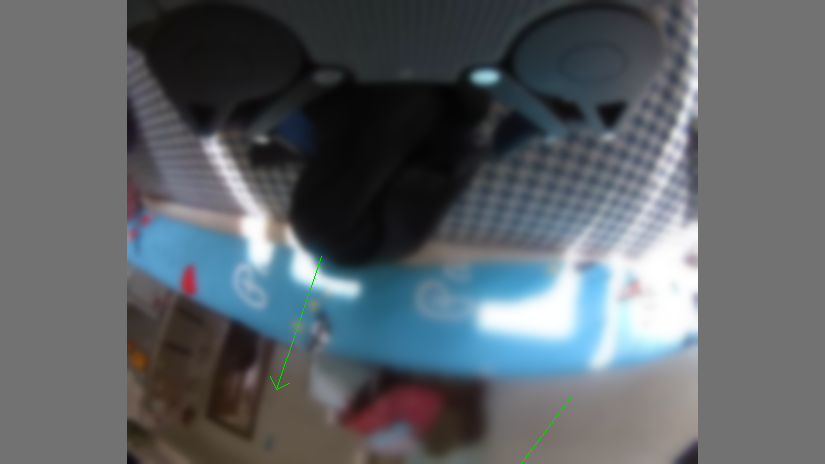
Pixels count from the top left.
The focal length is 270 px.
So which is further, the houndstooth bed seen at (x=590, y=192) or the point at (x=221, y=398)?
point at (x=221, y=398)
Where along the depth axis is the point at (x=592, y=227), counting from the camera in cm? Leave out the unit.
29.1
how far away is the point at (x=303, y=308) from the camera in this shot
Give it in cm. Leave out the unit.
35.9
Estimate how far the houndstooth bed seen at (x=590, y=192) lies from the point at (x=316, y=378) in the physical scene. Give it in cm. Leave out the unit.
165.9
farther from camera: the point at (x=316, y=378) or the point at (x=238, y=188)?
point at (x=316, y=378)
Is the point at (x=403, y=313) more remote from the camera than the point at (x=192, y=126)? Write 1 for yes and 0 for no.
1
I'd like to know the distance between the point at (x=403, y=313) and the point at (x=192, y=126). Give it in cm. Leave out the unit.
33.2
